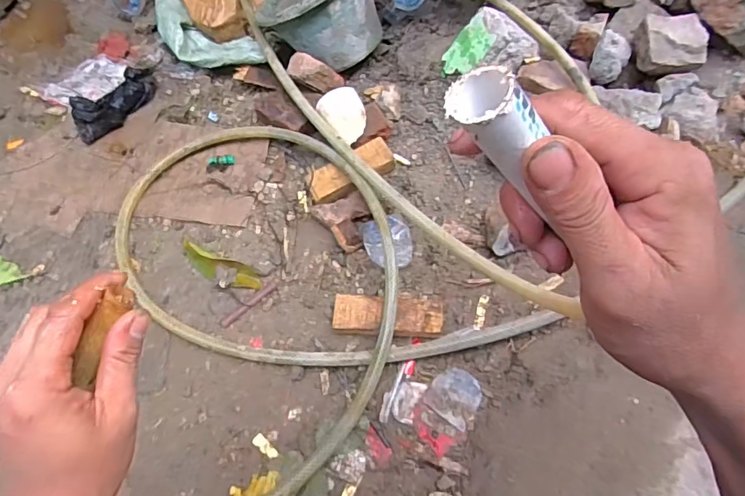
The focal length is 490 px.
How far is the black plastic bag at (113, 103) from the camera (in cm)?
98.5
